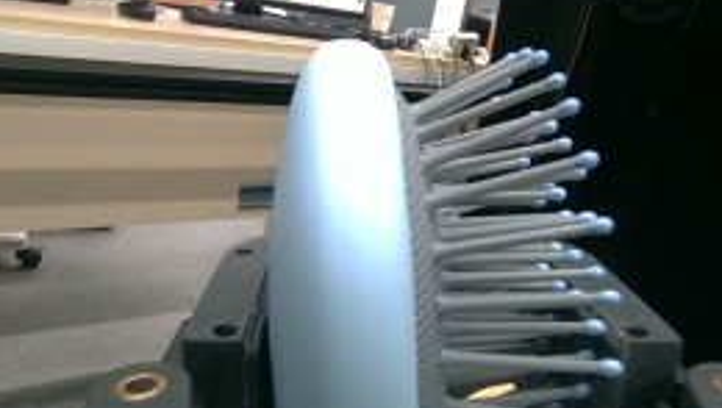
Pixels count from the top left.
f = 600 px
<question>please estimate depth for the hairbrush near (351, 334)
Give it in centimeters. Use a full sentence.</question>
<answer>The hairbrush near (351, 334) has a depth from the camera of 6.6 centimeters.</answer>
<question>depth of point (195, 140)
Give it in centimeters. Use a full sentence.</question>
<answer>The range from the camera to point (195, 140) is 130.4 centimeters.</answer>
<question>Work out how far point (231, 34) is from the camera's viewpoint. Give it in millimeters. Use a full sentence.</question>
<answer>Point (231, 34) is at a depth of 1323 millimeters.</answer>
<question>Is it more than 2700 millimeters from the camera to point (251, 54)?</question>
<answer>no</answer>
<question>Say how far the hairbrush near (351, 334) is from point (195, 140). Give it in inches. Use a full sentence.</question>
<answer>The estimated distance from point (195, 140) to the hairbrush near (351, 334) is 51.1 inches.</answer>
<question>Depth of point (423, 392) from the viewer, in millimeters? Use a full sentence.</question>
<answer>The range from the camera to point (423, 392) is 68 millimeters.</answer>
